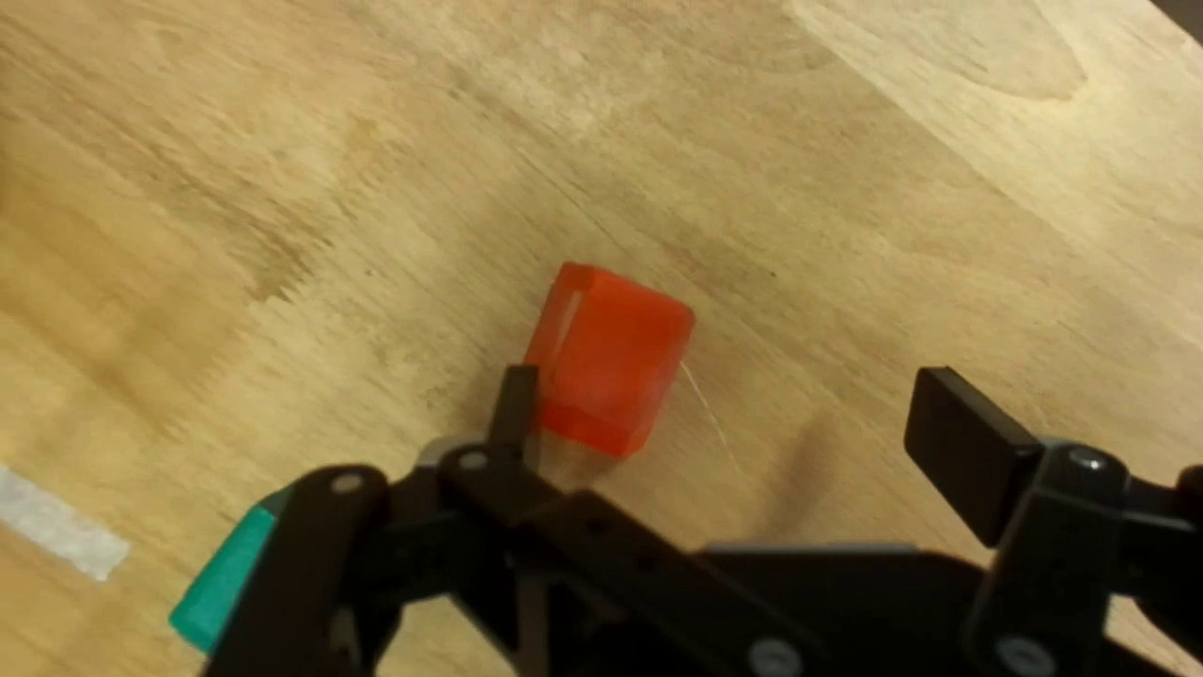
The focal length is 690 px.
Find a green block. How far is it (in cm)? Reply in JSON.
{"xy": [224, 581], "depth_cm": 15.6}
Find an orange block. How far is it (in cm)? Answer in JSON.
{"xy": [616, 357], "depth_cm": 16.8}
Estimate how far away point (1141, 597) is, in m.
0.117
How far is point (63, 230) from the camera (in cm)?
18.4
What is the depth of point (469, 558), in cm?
11.6
